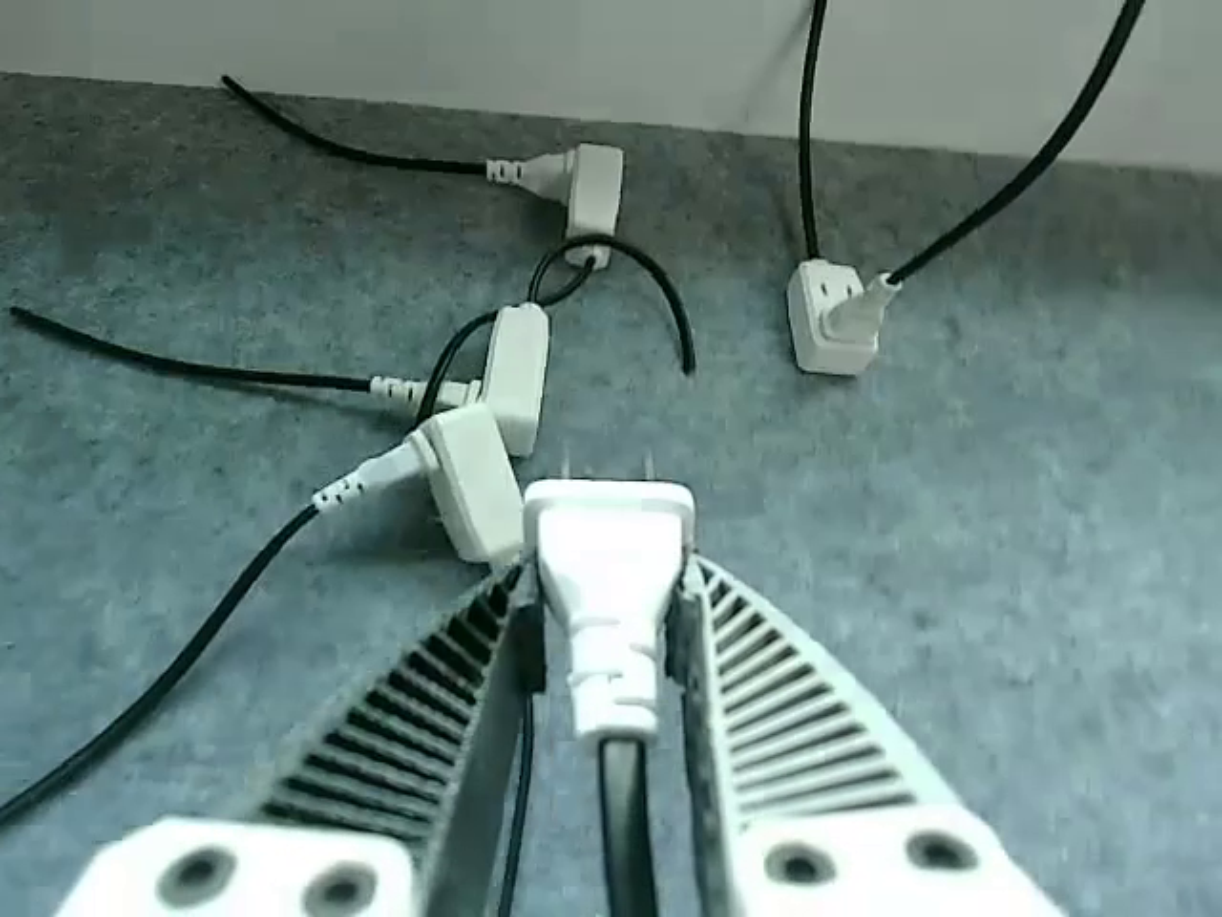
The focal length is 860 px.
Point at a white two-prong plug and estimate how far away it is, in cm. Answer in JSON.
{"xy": [833, 314], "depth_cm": 35.9}
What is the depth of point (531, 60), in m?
0.39
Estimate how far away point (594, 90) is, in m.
0.41
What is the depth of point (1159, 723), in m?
0.32
